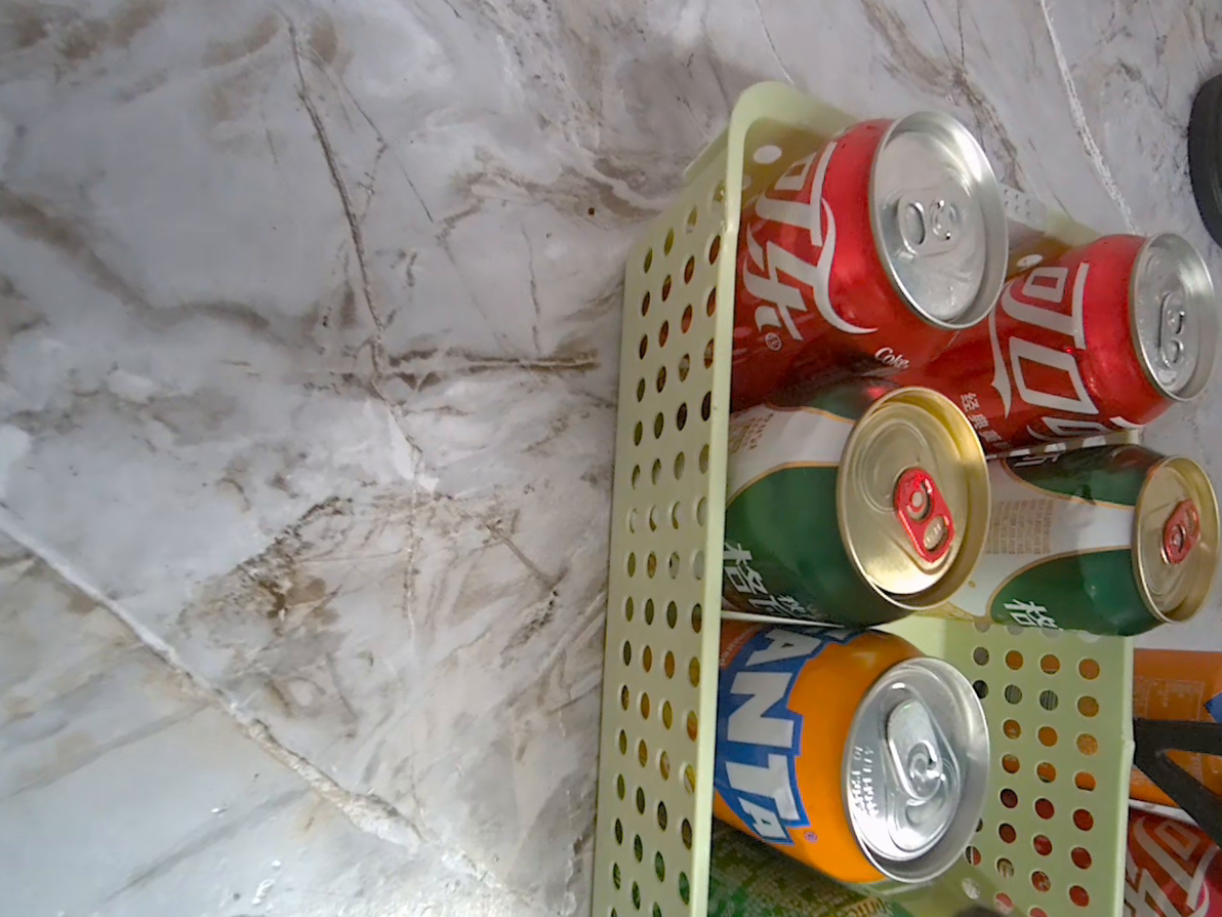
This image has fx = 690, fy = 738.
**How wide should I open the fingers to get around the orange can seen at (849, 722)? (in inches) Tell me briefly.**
Around 2.9 inches across.

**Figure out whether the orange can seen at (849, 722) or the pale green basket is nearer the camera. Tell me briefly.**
It looks like the orange can is nearer.

